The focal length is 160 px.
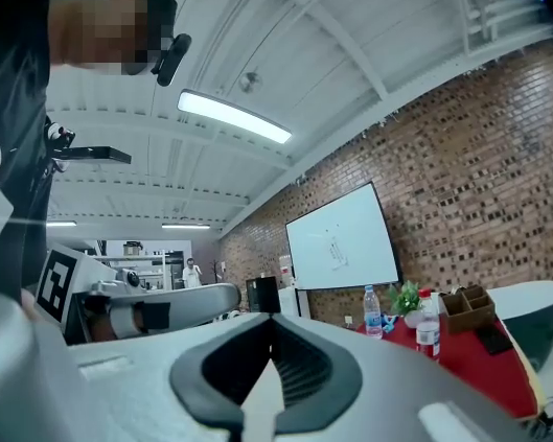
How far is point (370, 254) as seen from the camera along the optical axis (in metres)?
1.277

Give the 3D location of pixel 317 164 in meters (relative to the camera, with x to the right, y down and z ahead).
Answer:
(0.598, -0.834, 2.243)

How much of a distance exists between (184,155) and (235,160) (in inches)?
32.93

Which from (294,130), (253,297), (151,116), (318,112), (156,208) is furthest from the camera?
(156,208)

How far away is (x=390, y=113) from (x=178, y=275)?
21.796 ft

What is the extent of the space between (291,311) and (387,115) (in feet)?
9.019

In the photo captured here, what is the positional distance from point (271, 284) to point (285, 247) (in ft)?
2.432

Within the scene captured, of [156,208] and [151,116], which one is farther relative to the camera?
[156,208]

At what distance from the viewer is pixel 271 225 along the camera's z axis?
2.986 m

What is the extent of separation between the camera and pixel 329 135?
2216 mm

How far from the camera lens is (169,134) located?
5.162 ft

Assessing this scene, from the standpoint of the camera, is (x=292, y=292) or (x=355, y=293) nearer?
(x=355, y=293)

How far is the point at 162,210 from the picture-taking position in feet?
11.646

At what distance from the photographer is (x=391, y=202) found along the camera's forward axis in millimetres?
1425

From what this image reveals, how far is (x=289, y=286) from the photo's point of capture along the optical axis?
209.8cm

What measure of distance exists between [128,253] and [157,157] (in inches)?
105.60

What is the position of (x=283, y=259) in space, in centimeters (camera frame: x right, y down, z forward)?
(10.9, 56.7, 226.3)

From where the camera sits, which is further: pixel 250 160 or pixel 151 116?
pixel 250 160

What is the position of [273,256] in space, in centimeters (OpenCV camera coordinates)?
(-5.7, 65.9, 286.5)

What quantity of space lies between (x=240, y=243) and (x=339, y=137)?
316.3 cm

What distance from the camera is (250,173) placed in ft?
9.927

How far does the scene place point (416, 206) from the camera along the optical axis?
1.227 m

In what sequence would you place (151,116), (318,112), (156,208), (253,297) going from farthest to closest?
(156,208), (253,297), (318,112), (151,116)
